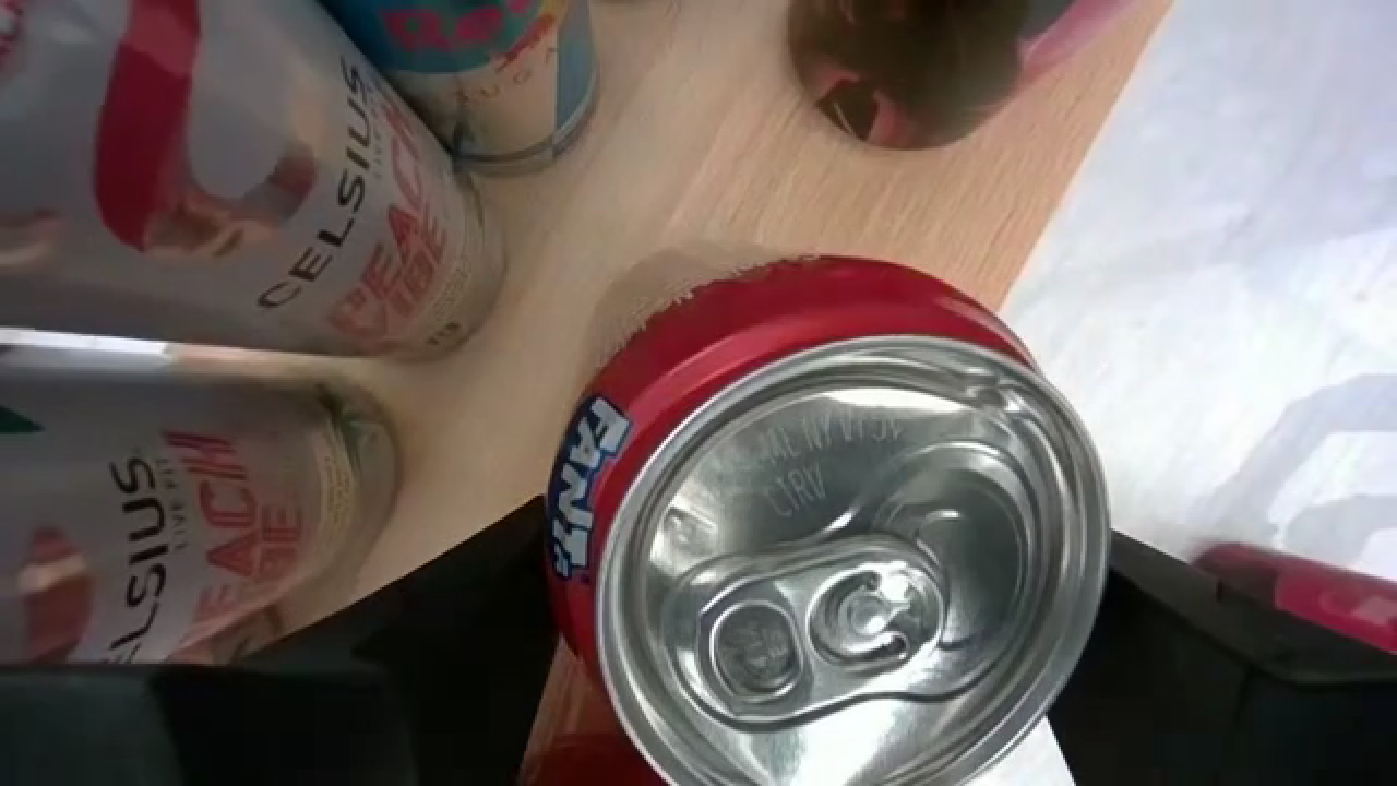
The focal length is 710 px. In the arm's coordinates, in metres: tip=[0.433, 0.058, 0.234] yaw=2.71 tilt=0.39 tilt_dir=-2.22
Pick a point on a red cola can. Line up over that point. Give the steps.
Red cola can: pixel (826, 492)
Spot straight below the gripper: (770, 522)
Offset right in the picture: about -0.001 m
Offset up in the picture: about 0.009 m
Picture right, in the arm's axes = (cos(yaw), sin(yaw)) = (cos(2.71), sin(2.71)) = (-0.908, 0.418)
Picture up, in the arm's axes = (-sin(yaw), cos(yaw)) = (-0.418, -0.908)
Move = offset right * picture right + offset up * picture up = -0.001 * (-0.908, 0.418) + 0.009 * (-0.418, -0.908) = (-0.003, -0.009) m
Goal = tip + move = (0.433, 0.058) + (-0.003, -0.009) = (0.430, 0.049) m
Length of the move = sqrt((-0.003)^2 + (-0.009)^2) = 0.009 m
Already lined up (within 0.02 m)? 0.009 < 0.02, so yes
